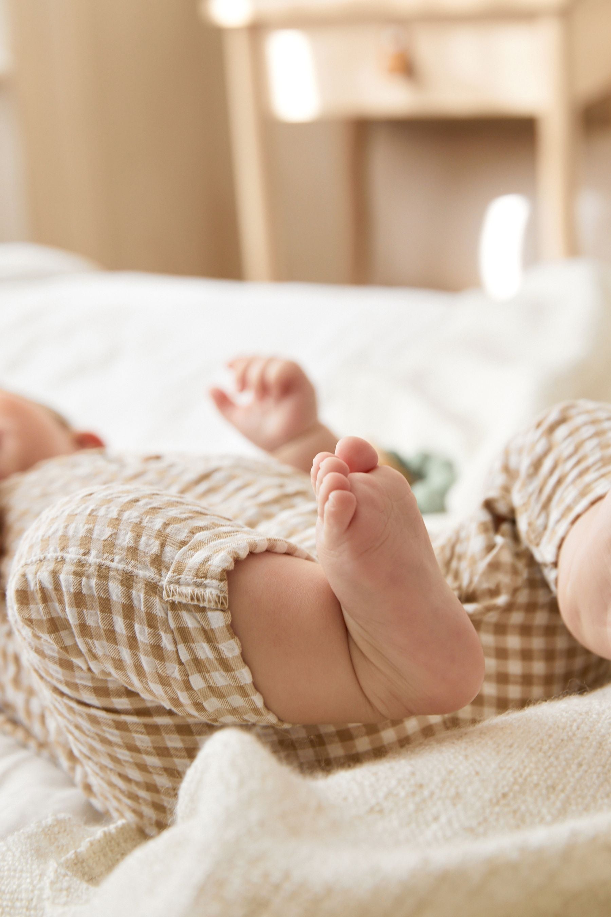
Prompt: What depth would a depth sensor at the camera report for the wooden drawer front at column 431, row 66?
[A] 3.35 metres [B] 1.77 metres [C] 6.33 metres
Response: [B] 1.77 metres

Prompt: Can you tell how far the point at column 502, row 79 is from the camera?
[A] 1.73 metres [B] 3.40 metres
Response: [A] 1.73 metres

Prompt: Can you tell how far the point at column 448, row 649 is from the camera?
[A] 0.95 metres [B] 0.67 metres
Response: [B] 0.67 metres

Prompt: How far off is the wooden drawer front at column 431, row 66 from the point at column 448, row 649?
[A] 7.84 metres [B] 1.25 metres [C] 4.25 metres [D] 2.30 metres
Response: [B] 1.25 metres

